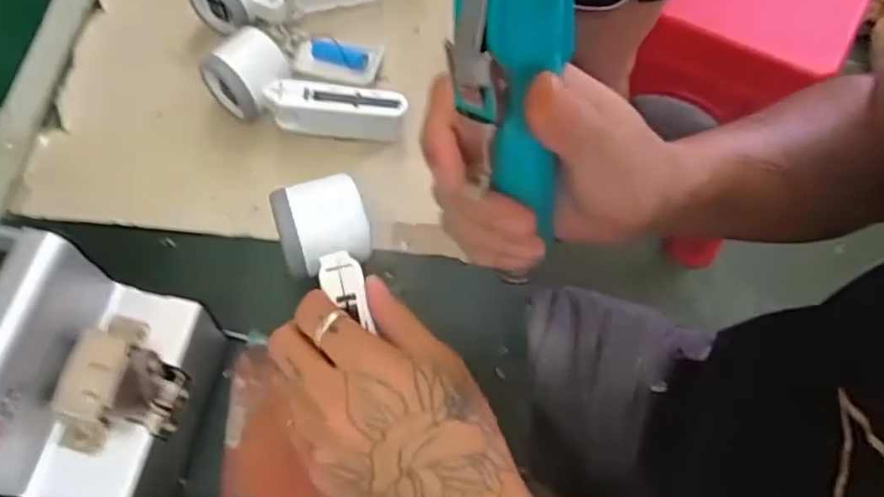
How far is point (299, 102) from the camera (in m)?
0.472
